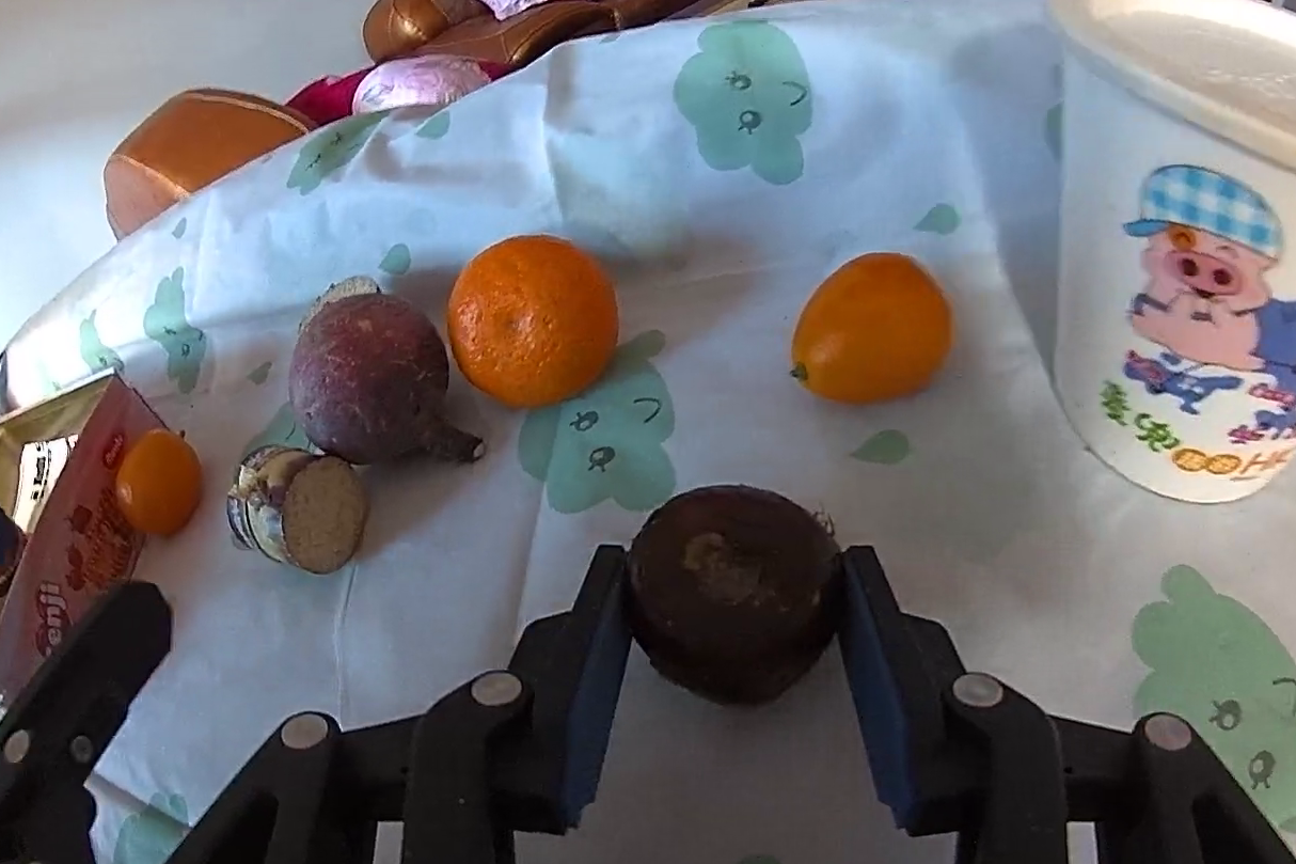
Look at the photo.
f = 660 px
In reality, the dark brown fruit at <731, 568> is 0.04 m wide.
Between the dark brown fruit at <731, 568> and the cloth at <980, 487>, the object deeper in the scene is the cloth.
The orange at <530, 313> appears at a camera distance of 0.16 m.
